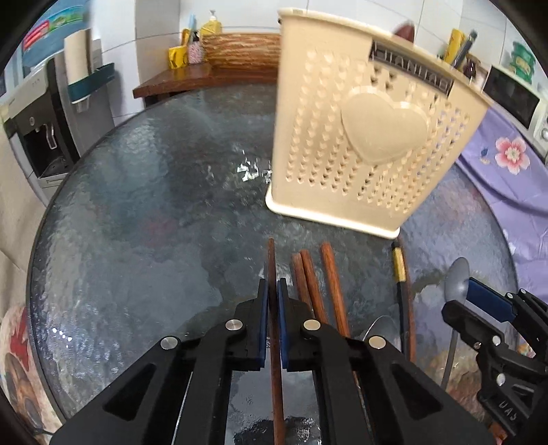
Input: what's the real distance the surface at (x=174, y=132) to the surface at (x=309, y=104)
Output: 24.3 cm
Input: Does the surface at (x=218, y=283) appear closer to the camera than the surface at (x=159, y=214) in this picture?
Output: Yes
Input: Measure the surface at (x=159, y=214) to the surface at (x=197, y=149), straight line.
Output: 10.7 cm
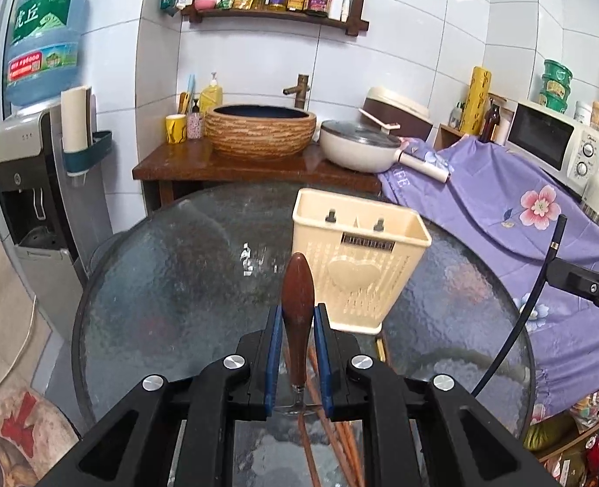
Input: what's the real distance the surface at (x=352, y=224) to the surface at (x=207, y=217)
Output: 32.0 cm
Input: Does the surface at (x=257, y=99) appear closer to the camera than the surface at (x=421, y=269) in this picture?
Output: No
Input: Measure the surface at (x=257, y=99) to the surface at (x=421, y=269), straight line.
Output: 96.8 cm
